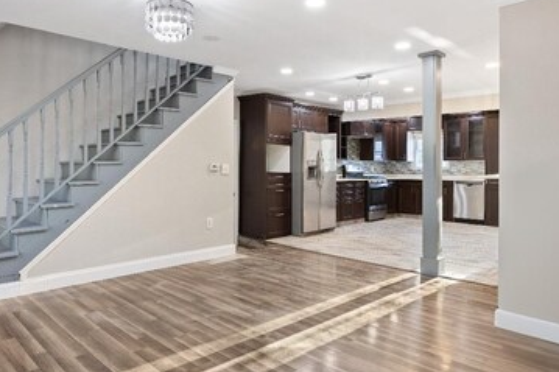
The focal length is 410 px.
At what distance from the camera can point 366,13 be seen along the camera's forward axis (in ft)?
11.1

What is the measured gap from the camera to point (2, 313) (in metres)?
3.28

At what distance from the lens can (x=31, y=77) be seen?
457 cm

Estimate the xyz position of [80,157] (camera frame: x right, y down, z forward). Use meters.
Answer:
(-2.41, -0.35, 4.88)

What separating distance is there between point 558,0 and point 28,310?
4.60 meters

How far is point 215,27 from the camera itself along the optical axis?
3.70 meters

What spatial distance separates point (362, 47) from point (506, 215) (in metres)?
2.26

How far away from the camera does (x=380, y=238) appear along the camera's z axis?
22.3 feet

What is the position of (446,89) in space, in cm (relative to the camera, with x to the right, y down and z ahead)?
(294, -174, 732)

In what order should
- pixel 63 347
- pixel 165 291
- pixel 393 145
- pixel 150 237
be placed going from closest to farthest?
pixel 63 347
pixel 165 291
pixel 150 237
pixel 393 145

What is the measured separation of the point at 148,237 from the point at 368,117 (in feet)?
21.3

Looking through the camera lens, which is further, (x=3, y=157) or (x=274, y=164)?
(x=274, y=164)

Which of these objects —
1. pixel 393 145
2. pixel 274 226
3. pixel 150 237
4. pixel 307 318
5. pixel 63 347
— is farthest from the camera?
pixel 393 145

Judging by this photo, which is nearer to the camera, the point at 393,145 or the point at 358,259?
the point at 358,259

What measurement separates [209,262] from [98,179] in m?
1.67

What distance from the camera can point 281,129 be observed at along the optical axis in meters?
6.98

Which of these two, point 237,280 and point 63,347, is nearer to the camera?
point 63,347

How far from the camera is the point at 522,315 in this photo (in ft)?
10.0

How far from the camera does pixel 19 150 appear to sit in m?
4.46

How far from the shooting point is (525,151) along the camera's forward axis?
9.85ft

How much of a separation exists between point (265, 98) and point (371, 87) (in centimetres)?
178

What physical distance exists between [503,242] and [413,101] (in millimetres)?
6189

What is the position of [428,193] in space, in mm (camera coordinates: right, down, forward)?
(1616, 69, 4545)
